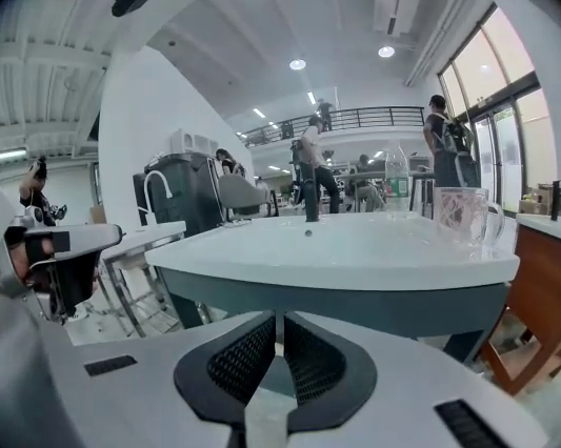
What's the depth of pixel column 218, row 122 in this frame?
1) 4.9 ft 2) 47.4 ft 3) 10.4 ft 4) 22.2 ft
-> 3
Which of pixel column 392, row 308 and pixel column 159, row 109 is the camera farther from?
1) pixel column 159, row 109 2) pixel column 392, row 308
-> 1
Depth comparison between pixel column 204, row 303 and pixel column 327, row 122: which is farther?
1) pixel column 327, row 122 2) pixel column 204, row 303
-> 1
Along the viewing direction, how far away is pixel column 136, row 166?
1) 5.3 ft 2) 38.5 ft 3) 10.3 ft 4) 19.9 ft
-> 1
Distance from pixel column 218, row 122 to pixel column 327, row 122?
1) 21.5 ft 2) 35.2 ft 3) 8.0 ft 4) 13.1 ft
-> 4
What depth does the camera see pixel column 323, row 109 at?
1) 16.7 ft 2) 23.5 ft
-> 1
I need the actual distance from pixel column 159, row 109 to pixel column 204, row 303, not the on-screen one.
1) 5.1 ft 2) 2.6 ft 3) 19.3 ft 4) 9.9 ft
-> 4
